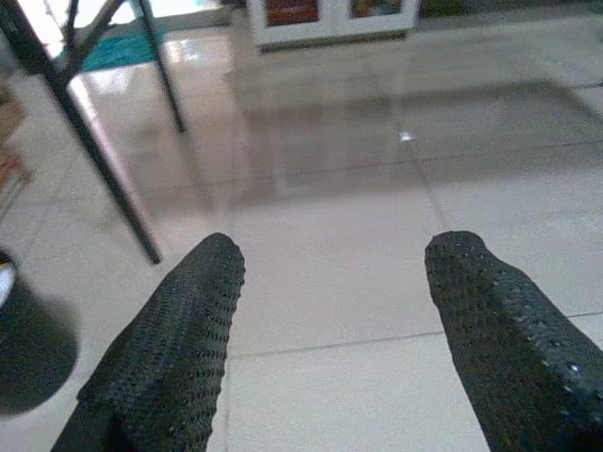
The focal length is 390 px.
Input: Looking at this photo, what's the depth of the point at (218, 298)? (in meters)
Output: 0.075 m.
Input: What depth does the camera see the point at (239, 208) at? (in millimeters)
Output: 1045 mm.
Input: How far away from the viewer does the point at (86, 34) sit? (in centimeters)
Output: 74.6 cm.
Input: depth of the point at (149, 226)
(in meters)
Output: 1.038 m.
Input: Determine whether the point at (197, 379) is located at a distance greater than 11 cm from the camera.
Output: No.
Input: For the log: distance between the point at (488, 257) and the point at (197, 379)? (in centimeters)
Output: 6.1 cm.
